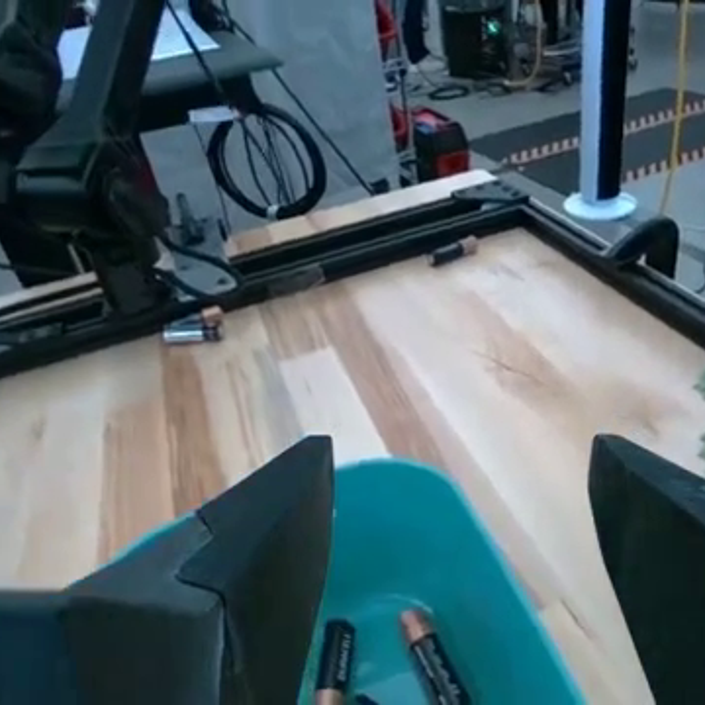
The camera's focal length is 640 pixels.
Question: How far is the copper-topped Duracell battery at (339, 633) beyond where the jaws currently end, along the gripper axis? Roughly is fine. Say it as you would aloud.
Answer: one hundred twenty-one millimetres

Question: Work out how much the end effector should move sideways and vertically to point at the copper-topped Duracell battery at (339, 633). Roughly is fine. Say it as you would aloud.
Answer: thirty-seven millimetres left, then one hundred fifty-six millimetres down

